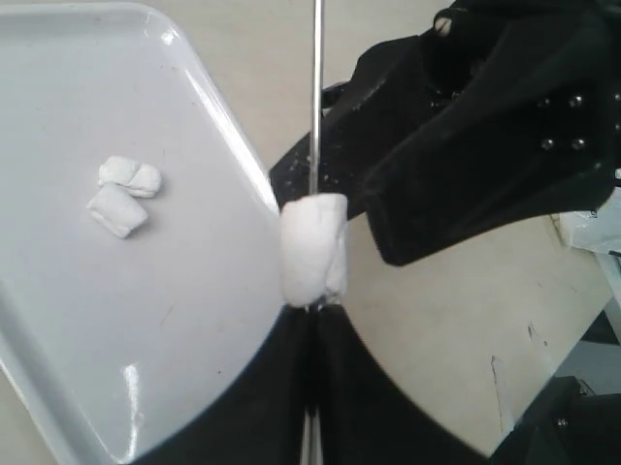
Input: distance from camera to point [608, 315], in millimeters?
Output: 655 millimeters.
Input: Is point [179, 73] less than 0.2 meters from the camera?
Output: Nope.
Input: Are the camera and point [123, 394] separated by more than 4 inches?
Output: Yep.
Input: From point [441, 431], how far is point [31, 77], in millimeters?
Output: 266 millimeters.
